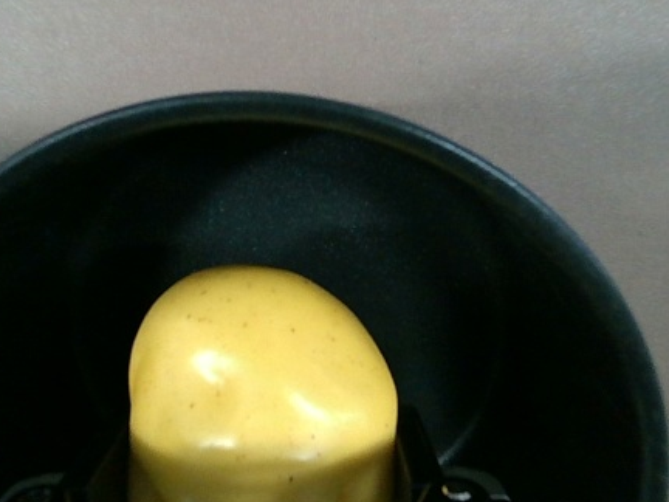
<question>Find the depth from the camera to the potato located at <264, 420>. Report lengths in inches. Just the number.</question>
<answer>5.1</answer>
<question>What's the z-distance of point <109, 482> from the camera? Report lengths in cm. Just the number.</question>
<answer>13.4</answer>
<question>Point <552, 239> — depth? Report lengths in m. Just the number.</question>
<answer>0.106</answer>
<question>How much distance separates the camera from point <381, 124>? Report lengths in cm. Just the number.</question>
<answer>10.2</answer>
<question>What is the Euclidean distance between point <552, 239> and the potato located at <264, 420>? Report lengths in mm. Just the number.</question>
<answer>70</answer>
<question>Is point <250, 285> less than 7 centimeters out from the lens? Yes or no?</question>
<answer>no</answer>
